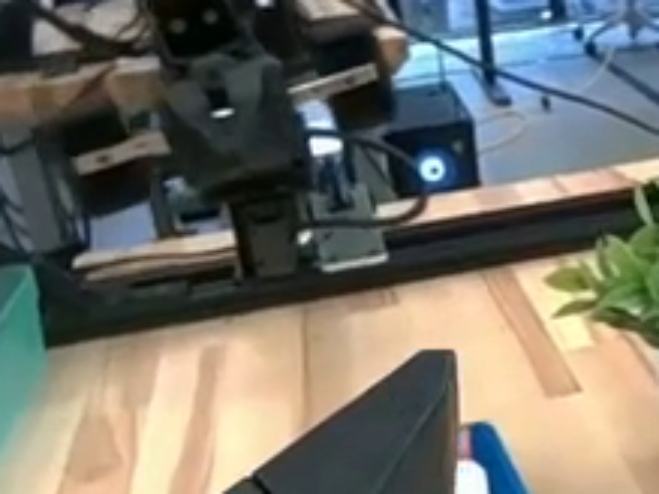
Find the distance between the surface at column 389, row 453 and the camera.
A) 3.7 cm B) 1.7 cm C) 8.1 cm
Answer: C)
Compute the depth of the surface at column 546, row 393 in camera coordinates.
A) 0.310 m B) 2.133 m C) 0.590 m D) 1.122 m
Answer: C)
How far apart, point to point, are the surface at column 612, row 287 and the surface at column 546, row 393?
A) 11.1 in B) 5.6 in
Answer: B)
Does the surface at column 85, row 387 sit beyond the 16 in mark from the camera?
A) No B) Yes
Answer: B)
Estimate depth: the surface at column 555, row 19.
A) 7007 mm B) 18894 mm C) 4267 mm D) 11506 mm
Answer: C)
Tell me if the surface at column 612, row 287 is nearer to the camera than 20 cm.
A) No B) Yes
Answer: A)
